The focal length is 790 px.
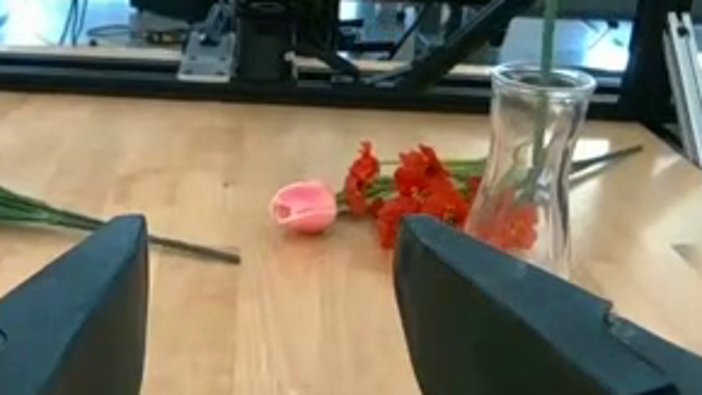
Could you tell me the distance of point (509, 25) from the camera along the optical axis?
0.823 metres

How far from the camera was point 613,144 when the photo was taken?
757 mm

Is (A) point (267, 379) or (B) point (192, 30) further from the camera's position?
(B) point (192, 30)

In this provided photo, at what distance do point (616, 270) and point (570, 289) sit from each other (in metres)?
0.469

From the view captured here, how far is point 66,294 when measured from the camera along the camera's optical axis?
0.250 feet

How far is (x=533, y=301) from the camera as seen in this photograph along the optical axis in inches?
3.29

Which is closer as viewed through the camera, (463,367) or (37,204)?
(463,367)

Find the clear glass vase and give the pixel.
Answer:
(536, 168)

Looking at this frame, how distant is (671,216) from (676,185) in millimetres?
66

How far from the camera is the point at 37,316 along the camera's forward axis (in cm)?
7.2

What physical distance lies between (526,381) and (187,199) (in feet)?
1.633

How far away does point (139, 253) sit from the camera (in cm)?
9.1

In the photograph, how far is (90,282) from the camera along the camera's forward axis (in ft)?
0.262

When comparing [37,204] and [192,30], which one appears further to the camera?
[192,30]

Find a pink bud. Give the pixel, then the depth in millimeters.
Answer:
[301, 207], 511 millimeters

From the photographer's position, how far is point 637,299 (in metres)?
0.502

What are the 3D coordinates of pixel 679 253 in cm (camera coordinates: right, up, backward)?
(21.0, -3.5, -56.5)

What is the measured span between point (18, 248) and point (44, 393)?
1.489 ft

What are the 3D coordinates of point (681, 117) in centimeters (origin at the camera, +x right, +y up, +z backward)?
(29.0, 7.4, -76.2)
